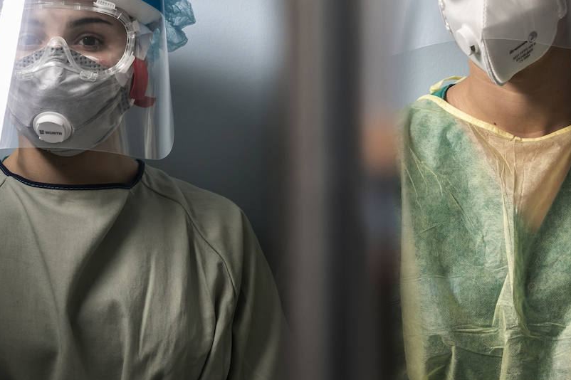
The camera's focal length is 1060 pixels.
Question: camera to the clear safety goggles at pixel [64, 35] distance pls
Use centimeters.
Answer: ~109.4 centimeters

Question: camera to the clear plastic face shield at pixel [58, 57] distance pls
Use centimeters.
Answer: ~107.4 centimeters

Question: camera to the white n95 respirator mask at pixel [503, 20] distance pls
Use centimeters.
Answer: ~100.2 centimeters

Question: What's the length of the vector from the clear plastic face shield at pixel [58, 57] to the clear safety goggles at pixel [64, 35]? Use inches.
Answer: ~1.3 inches

